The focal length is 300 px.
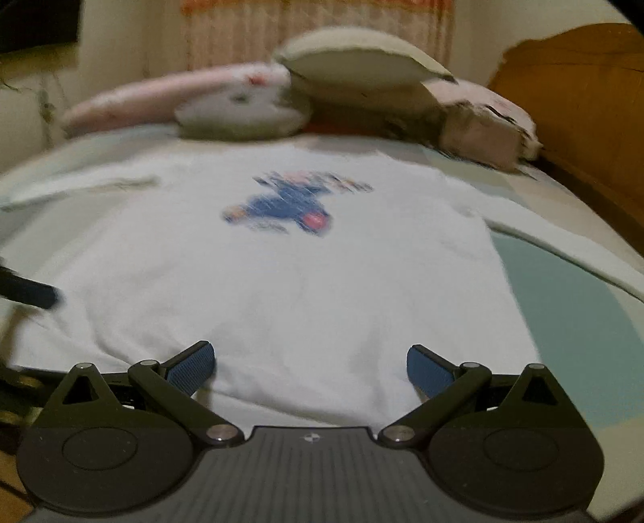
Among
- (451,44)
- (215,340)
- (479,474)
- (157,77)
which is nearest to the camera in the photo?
(479,474)

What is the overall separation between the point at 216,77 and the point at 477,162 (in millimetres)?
798

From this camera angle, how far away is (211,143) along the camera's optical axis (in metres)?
0.589

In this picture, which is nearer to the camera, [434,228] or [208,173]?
[434,228]

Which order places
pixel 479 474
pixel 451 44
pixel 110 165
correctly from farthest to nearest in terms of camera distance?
pixel 451 44
pixel 110 165
pixel 479 474

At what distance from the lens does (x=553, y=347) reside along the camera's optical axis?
0.158m

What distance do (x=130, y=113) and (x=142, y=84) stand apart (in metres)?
0.126

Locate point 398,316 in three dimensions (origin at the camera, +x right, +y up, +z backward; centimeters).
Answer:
(5.5, -2.5, -18.3)

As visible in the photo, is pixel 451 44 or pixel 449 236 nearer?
pixel 449 236

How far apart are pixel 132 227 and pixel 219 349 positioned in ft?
0.645

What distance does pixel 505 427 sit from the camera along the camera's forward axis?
0.164 feet

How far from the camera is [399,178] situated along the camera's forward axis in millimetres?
408

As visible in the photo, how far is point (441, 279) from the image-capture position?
21.5 centimetres

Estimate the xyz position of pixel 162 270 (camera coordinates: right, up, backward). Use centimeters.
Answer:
(-11.4, 0.5, -21.0)

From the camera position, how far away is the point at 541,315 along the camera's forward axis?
0.605 ft

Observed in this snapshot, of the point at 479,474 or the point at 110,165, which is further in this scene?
the point at 110,165

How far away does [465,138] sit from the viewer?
1.979 ft

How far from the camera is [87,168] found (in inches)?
19.65

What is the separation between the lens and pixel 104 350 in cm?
14.6

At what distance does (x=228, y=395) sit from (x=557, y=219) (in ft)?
1.750

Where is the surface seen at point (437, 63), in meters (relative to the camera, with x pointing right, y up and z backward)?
(0.305, 0.522, -0.547)

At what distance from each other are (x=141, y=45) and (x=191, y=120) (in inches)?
91.44

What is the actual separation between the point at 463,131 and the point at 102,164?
0.842 meters
